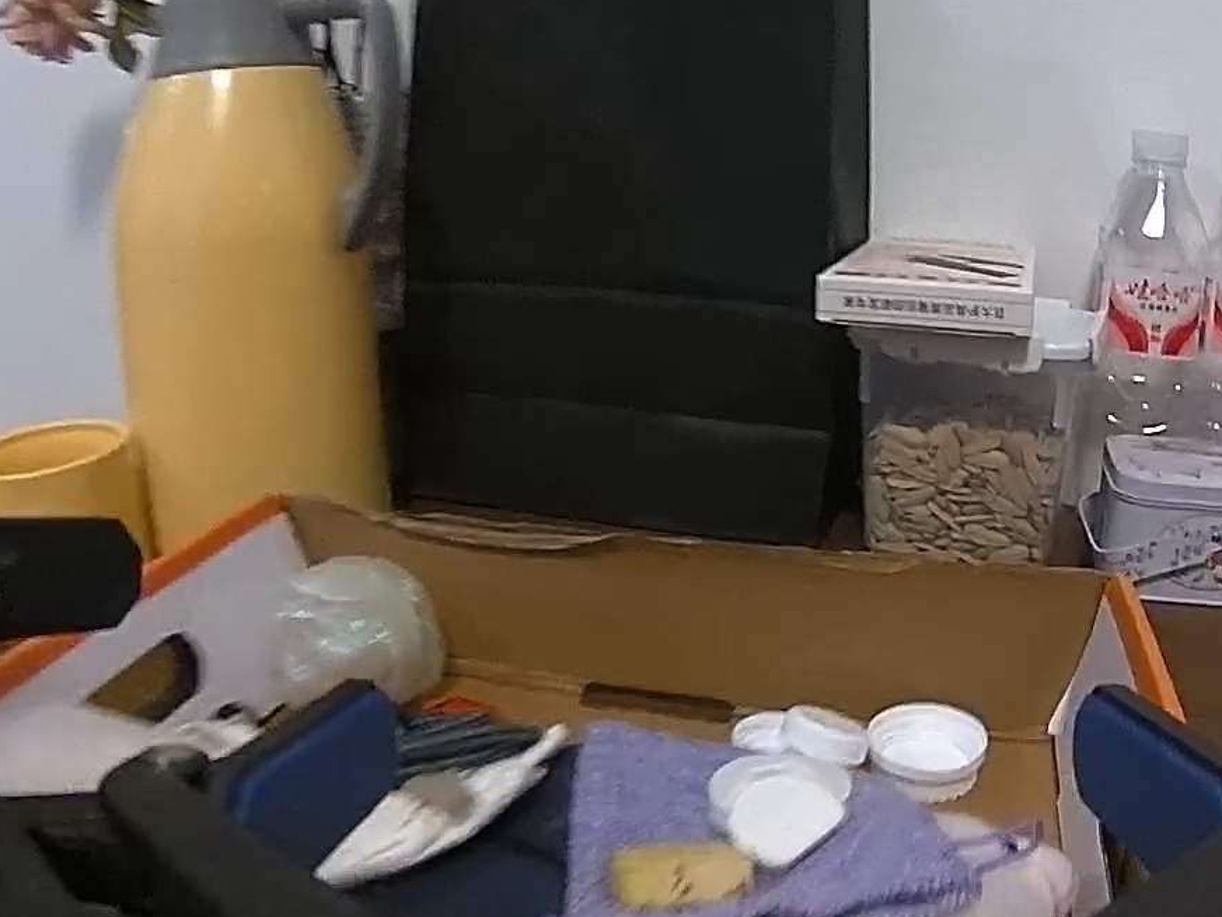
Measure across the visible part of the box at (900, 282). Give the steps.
Physical size ≈ 9.5 cm
Endpoints: (818, 277), (1033, 292)
Size in the image = √((1033 - 818)² + (292 - 277)²) = 216 px
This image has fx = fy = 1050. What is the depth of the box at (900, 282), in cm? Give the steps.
Depth = focal length × physical size / size in the image = 1050 × 9.5 / 216 = 46.2 cm
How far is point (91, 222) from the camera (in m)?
0.771
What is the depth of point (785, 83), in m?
0.479
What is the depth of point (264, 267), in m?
0.445
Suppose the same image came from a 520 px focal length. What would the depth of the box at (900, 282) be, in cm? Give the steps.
Depth = focal length × physical size / size in the image = 520 × 9.5 / 216 = 22.9 cm
